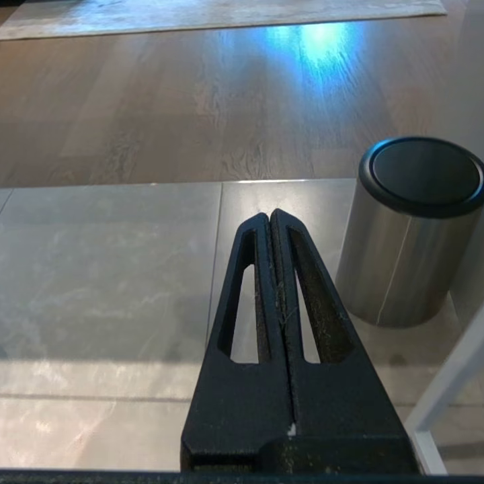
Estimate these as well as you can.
How far away does the trash bin at 423,187 sit from the point where this was shot? (Unit: mm)
Answer:
670
Could you tell me the width of the trash bin at 423,187? (Unit: mm)
Answer:
195
What's the physical length of the trash bin at 423,187? (Unit: mm)
Answer:
356
